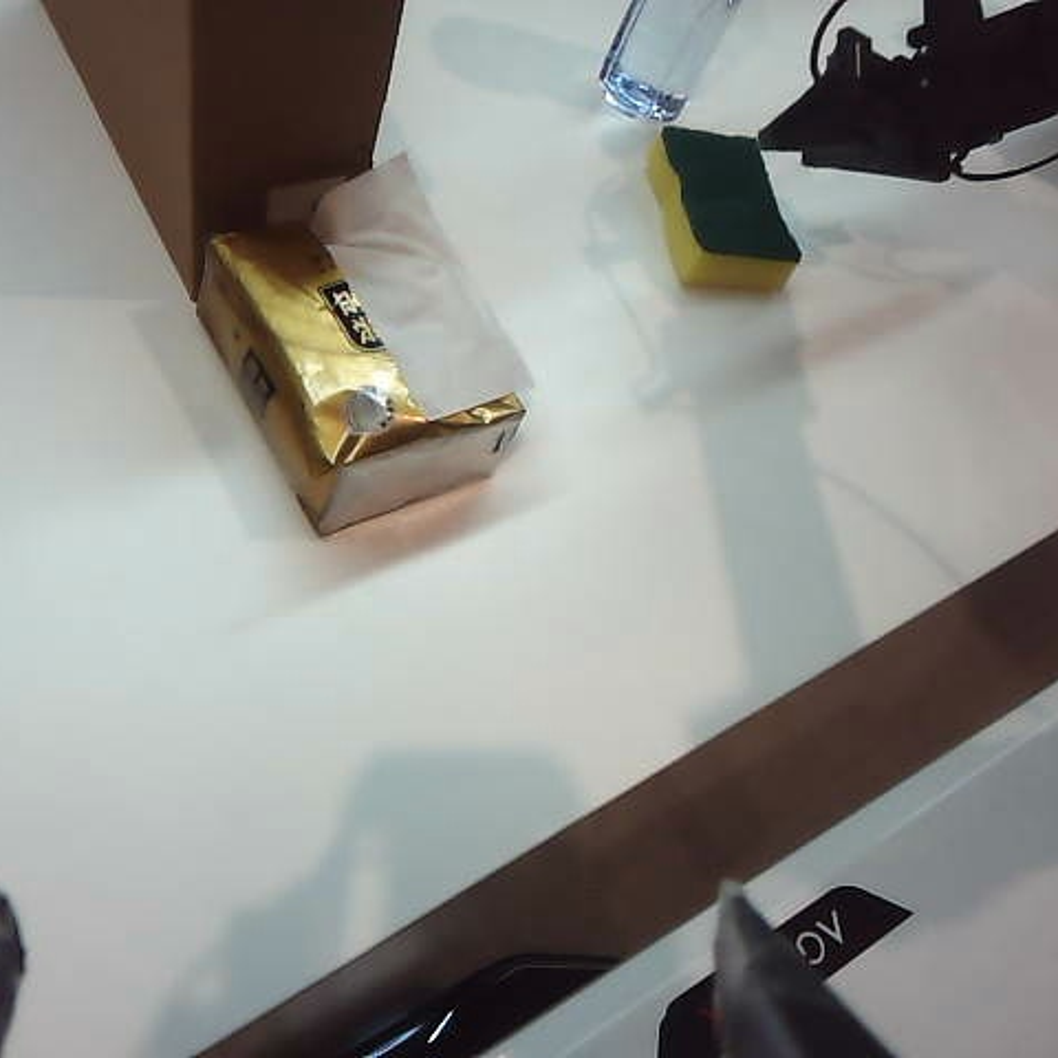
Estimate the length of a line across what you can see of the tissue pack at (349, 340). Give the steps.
True span ≈ 14.2 cm
Edge pixels: (286, 225), (433, 494)
Span in the image = √((433 - 286)² + (494 - 225)²) = 307 px
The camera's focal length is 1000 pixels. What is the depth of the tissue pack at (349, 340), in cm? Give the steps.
Distance from the camera = focal length · true span / span in the image = 1000 · 14.2 / 307 = 46.3 cm
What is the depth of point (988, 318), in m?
0.67
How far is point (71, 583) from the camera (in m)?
0.42
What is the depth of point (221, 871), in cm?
38.4
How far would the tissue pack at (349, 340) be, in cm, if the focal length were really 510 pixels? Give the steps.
Distance from the camera = focal length · true span / span in the image = 510 · 14.2 / 307 = 23.6 cm
